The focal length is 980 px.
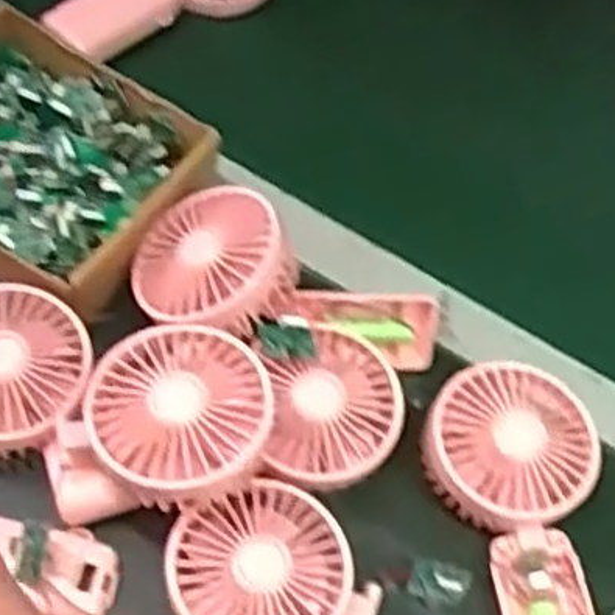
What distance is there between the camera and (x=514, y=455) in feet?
1.68

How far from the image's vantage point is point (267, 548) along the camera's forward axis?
1.493ft

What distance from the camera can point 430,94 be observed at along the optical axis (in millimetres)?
781

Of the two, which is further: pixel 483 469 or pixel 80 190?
pixel 80 190

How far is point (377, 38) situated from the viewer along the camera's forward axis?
2.504 ft

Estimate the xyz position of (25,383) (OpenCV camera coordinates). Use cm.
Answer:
(-14.3, 3.8, 48.8)

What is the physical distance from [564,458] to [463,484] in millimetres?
57

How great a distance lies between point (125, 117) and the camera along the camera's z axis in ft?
1.94

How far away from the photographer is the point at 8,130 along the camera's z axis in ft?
1.91

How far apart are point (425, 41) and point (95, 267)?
378mm

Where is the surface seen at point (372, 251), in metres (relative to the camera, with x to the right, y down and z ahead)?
(0.040, -0.034, 0.614)

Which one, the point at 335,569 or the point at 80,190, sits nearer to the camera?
the point at 335,569

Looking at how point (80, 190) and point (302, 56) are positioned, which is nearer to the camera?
point (80, 190)

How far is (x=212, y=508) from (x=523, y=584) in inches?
6.55

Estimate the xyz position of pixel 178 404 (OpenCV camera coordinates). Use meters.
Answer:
(-0.060, 0.045, 0.449)

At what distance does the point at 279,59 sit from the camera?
719mm

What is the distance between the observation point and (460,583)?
493 mm

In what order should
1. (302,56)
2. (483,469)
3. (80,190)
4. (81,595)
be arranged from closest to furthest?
(81,595), (483,469), (80,190), (302,56)

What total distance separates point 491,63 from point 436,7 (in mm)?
62

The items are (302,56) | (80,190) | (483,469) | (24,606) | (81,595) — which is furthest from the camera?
(302,56)

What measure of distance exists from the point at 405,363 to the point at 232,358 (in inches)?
5.49

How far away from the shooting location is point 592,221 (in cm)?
82.2

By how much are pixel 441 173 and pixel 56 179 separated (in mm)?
340
